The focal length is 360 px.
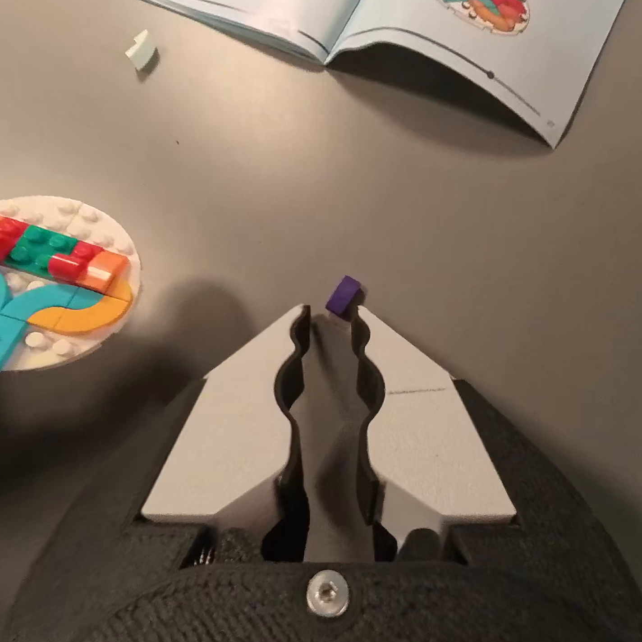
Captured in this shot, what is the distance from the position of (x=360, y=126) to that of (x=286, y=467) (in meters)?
0.16

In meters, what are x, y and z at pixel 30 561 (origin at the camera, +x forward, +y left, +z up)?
(0.148, 0.120, -0.100)

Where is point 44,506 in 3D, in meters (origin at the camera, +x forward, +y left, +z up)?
(0.153, 0.117, -0.080)

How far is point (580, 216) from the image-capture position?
15.5 cm

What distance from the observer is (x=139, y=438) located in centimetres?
7.9

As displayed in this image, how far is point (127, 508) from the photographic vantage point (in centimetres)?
6.4

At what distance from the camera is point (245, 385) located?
0.09 m

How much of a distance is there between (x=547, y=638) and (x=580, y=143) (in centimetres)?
18.9

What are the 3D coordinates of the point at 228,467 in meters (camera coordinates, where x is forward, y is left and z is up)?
(0.071, 0.018, -0.030)

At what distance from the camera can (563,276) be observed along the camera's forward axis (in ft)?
0.49

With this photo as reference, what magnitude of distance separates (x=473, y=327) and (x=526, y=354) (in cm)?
2.3

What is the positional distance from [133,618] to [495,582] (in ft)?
0.16

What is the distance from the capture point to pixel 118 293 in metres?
0.12

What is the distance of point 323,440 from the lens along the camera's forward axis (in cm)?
14.6

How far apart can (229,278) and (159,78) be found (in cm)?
11.6

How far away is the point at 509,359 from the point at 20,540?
0.22 metres

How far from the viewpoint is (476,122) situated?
170 millimetres

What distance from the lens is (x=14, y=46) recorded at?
21.3 cm
